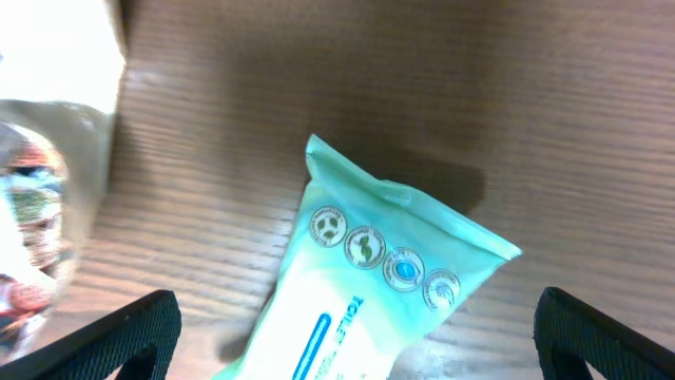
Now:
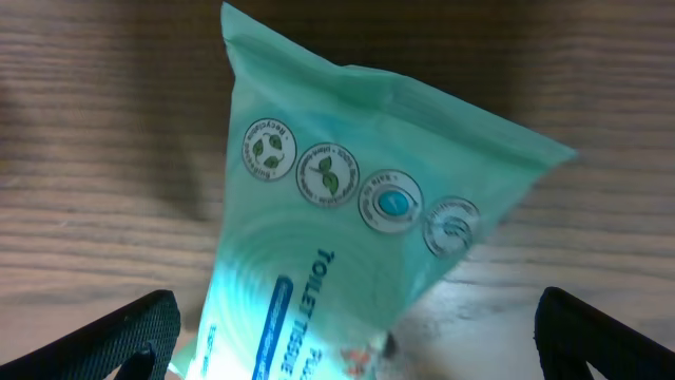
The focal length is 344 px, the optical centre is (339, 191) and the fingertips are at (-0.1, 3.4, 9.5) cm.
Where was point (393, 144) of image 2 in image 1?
[408, 231]
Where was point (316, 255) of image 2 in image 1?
[351, 300]
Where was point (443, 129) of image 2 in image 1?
[438, 226]
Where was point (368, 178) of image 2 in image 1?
[390, 252]
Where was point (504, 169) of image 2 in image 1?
[476, 256]
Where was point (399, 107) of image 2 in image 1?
[413, 208]
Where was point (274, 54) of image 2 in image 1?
[338, 166]
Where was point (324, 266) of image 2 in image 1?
[355, 308]
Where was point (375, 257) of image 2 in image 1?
[391, 305]
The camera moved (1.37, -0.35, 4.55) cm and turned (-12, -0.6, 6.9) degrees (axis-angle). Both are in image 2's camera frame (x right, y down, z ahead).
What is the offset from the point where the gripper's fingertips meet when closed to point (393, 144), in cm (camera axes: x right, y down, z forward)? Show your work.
Match in image 1: (408, 231)
Lens distortion: small
Corrected for the turn = (408, 231) rotated by (12, 0.6, -6.9) degrees = (412, 150)
Parallax in x = 412 - 393 = 19 px
Pixels from centre = 412 - 339 = 73 px
Depth = (focal length * move right - pixels from centre * move ahead) / parallax = (344 * 1.37 - 73 * 4.55) / 19 = (471.28 - 332.15) / 19 = 139.13 / 19 = 7.3 cm
Right of the camera = (x - centre x) * depth / focal length = (393 - 339) * 7.3 / 344 = 1.1 cm
Down from the camera = (y - centre y) * depth / focal length = (144 - 191) * 7.3 / 344 = -1.0 cm
Offset = (right, down, depth) - fingertips = (1.1, -1.0, 7.3) - (-0.1, 3.4, 9.5) = (1.2, -4.4, -2.2) cm
Between the fingers? no
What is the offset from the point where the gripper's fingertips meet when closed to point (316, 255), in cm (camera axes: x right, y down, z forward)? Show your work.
Match in image 1: (351, 300)
Lens distortion: small
Corrected for the turn = (351, 300) rotated by (12, 0.6, -6.9) degrees = (362, 223)
Parallax in x = 362 - 316 = 46 px
Pixels from centre = 362 - 339 = 23 px
Depth = (focal length * move right - pixels from centre * move ahead) / parallax = (344 * 1.37 - 23 * 4.55) / 46 = (471.28 - 104.65) / 46 = 366.63 / 46 = 8.0 cm
Right of the camera = (x - centre x) * depth / focal length = (316 - 339) * 8.0 / 344 = -0.5 cm
Down from the camera = (y - centre y) * depth / focal length = (255 - 191) * 8.0 / 344 = 1.5 cm
Offset = (right, down, depth) - fingertips = (-0.5, 1.5, 8.0) - (-0.1, 3.4, 9.5) = (-0.4, -1.9, -1.5) cm
Between the fingers? no
